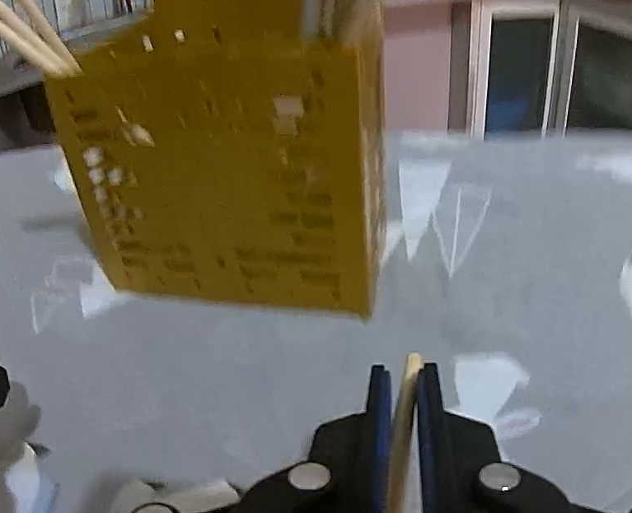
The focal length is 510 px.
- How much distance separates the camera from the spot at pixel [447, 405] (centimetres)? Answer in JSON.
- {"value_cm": 19.4}
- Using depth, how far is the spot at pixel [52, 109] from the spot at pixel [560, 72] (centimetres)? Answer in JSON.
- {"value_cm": 143.0}
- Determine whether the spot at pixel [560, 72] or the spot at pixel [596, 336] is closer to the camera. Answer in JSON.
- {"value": "spot at pixel [596, 336]"}
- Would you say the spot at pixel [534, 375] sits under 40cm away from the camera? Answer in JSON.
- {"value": true}
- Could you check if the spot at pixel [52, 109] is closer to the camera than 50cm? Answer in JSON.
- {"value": true}
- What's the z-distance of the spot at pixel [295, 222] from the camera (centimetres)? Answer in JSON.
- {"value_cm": 22.2}
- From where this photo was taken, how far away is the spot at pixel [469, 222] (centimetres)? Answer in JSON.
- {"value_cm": 28.7}
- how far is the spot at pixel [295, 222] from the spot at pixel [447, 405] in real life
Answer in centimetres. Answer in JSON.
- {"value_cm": 10.0}
